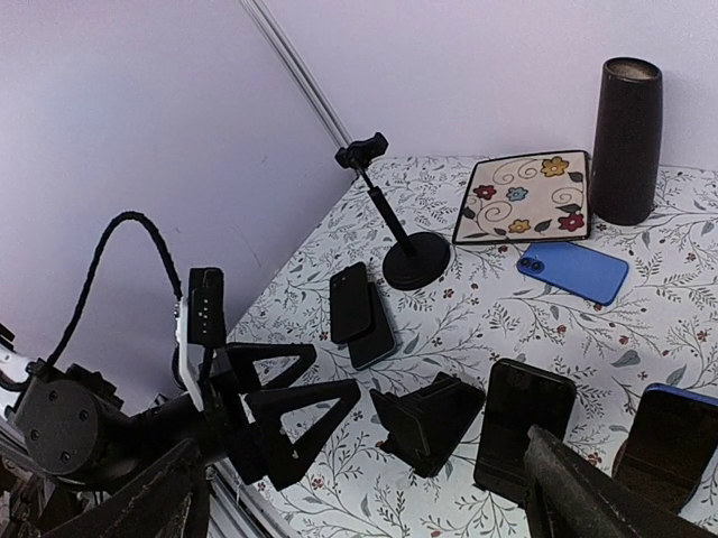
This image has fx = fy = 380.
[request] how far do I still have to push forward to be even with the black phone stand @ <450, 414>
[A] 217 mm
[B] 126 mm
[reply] [A] 217 mm
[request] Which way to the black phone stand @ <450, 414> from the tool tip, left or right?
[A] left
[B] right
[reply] [B] right
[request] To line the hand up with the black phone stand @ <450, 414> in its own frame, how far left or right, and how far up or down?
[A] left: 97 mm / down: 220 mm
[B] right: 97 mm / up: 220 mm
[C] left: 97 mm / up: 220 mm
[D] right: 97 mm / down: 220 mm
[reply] [D] right: 97 mm / down: 220 mm
